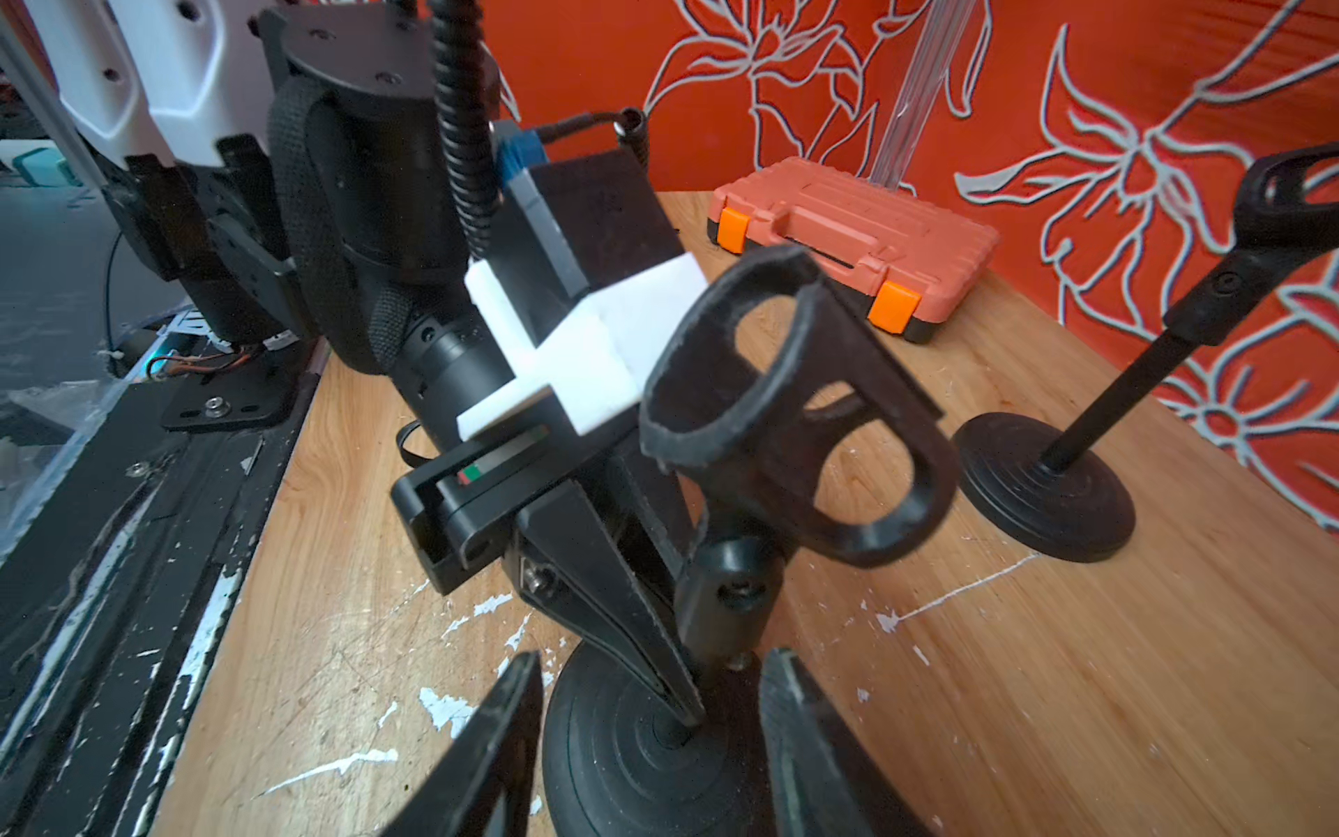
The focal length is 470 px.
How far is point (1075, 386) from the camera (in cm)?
43.0
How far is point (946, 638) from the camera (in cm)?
26.2
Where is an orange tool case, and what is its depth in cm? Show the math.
Position in the image: (899, 251)
Endpoints: (722, 186), (967, 292)
Span in the image = sqrt((967 - 722)**2 + (292 - 186)**2) = 267 px
Actual span ~ 26.9 cm
Distance from the camera = focal length * actual span / span in the image = 470 * 26.9 / 267 = 47.4 cm
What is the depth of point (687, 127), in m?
0.657
